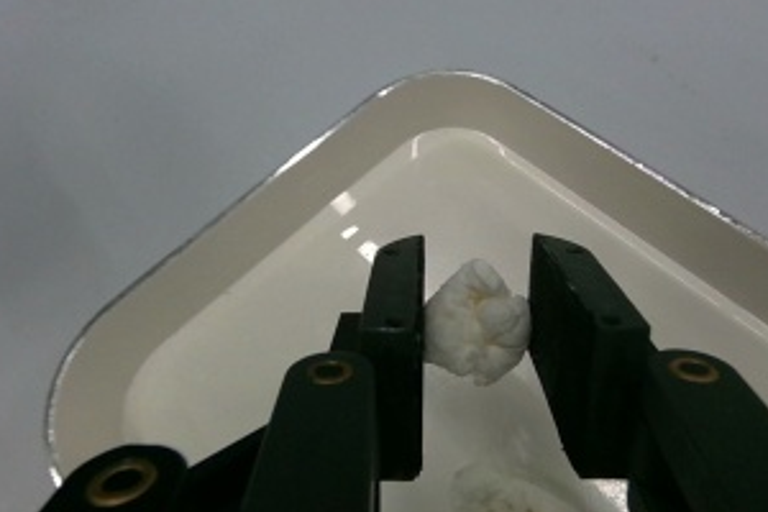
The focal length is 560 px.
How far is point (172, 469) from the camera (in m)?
0.059
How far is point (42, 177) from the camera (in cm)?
20.0
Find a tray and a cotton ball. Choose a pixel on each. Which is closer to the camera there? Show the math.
Tray: pixel (454, 162), depth ≈ 17.1 cm
Cotton ball: pixel (474, 316), depth ≈ 9.3 cm
Depths: 9.3 < 17.1
Closer to the camera: cotton ball
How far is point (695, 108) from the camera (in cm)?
16.8
